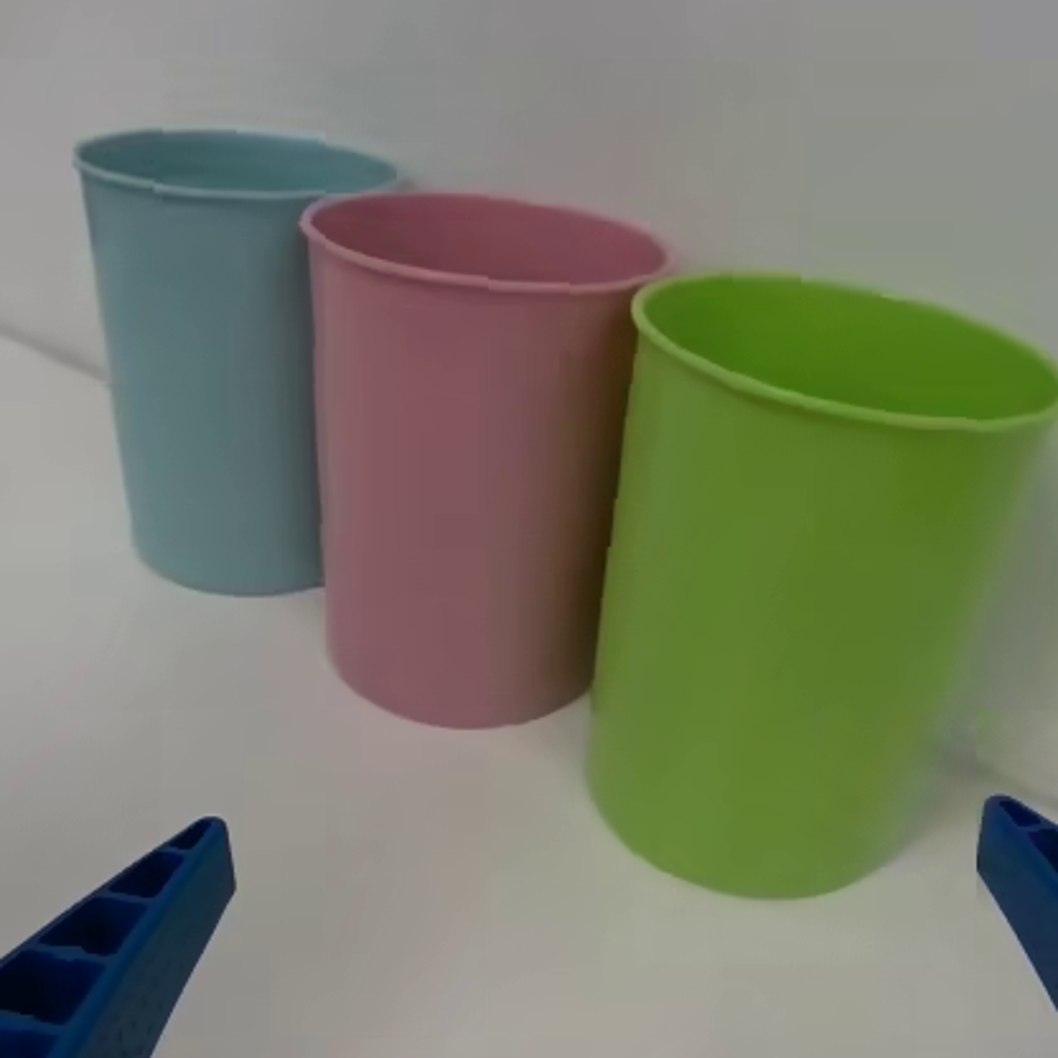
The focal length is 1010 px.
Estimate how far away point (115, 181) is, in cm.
45.5
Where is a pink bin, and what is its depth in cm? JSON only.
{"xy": [471, 403], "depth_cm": 40.3}
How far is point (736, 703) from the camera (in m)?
0.376
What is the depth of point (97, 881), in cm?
38.5
